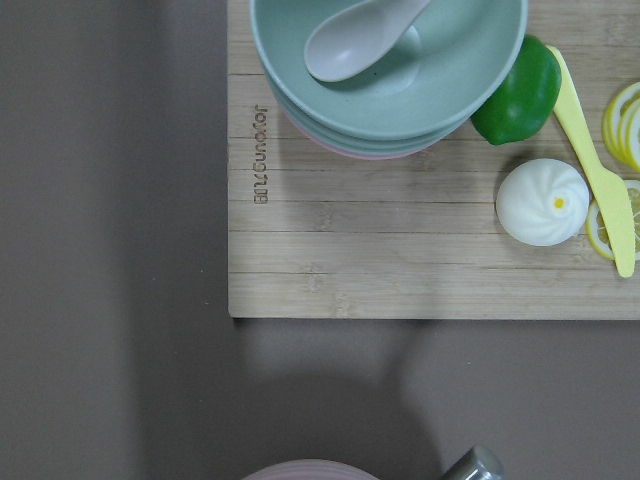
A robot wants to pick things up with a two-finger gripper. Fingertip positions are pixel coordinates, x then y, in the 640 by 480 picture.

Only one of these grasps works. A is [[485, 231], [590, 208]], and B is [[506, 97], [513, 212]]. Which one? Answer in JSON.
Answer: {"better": "A", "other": "finger_hits_object"}

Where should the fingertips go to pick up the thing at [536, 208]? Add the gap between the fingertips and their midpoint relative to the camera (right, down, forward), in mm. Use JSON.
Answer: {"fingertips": [[532, 146], [537, 260]], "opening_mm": 80, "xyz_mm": [150, -25, 326]}

